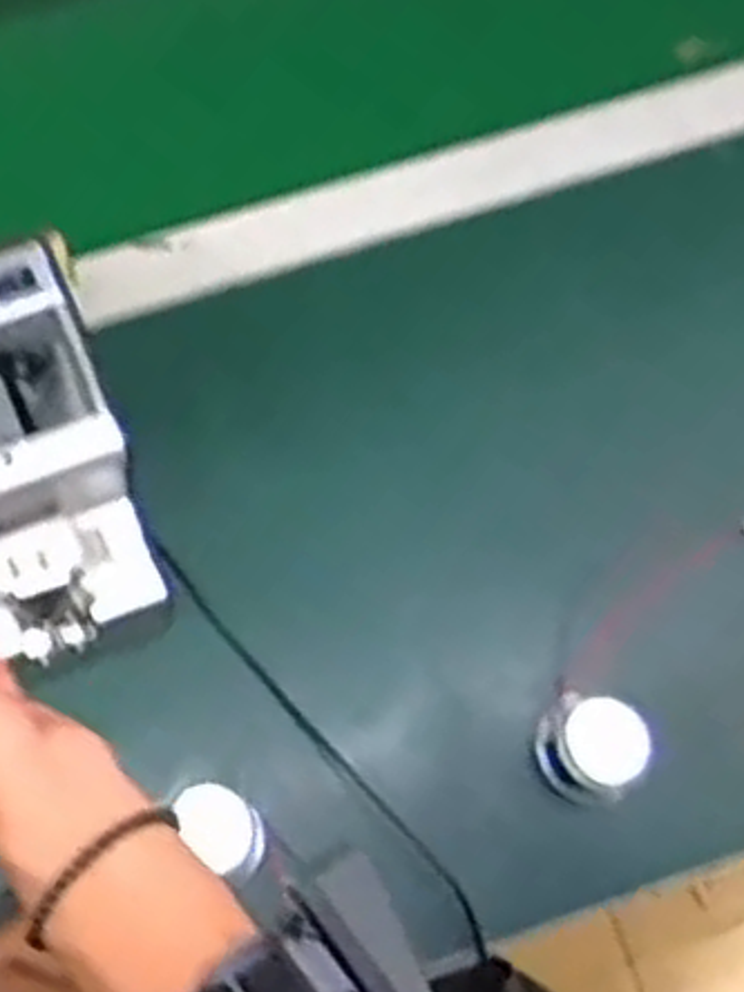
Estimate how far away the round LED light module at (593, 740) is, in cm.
77.5
